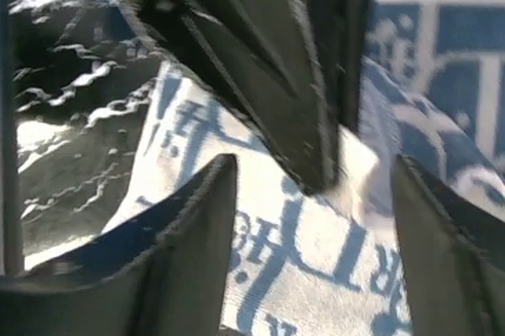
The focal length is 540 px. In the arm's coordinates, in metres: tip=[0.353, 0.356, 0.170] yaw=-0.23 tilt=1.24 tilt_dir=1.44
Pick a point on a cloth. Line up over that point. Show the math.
Cloth: pixel (462, 73)
Where the gripper would land: (330, 179)
Gap right in the picture ≈ 0.038 m
Gap up in the picture ≈ 0.082 m
Picture right, in the arm's axes = (cos(yaw), sin(yaw)) = (cos(-0.23), sin(-0.23)) = (0.974, -0.228)
Picture up, in the arm's axes = (-sin(yaw), cos(yaw)) = (0.228, 0.974)
Move = gap right × picture right + gap up × picture up = 0.038 × (0.974, -0.228) + 0.082 × (0.228, 0.974) = (0.056, 0.071) m
New position = tip + move = (0.353, 0.356) + (0.056, 0.071) = (0.409, 0.427) m
Length of the move = √(0.056² + 0.071²) = 0.090 m
Lined up to begin with (within 0.02 m)? 0.090 ≥ 0.02, so no
